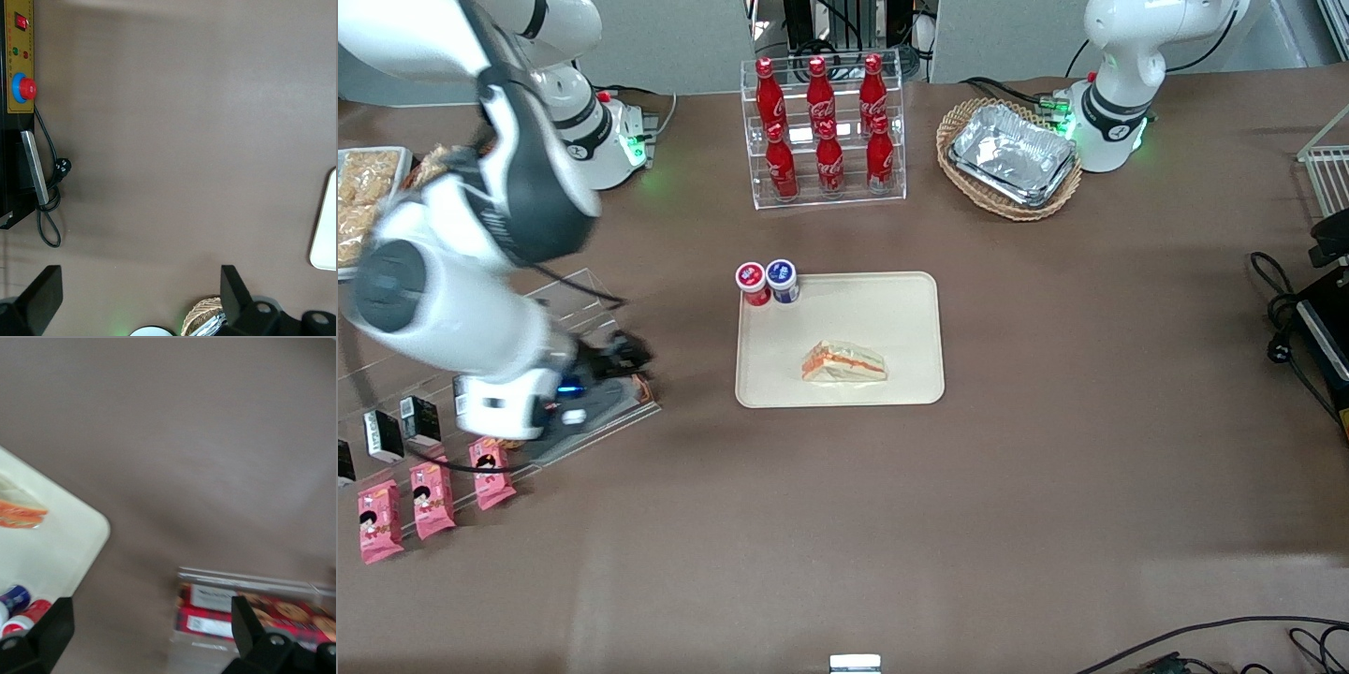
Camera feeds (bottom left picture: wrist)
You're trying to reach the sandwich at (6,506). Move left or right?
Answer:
left
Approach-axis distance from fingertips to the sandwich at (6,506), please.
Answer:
27.4 cm
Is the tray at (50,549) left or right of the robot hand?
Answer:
left
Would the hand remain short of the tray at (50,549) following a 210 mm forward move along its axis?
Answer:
yes
